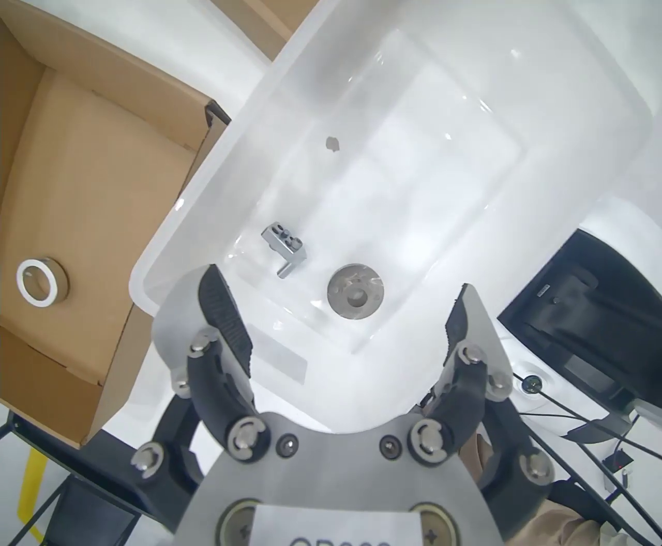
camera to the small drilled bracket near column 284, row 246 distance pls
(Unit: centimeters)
about 22 centimeters
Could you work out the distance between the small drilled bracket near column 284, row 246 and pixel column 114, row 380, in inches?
about 8 inches
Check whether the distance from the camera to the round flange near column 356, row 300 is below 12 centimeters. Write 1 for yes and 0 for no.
0
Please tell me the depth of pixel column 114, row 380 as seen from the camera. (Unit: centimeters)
about 22 centimeters
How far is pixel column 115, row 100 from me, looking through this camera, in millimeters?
about 202 millimeters
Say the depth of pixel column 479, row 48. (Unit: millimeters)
about 204 millimeters
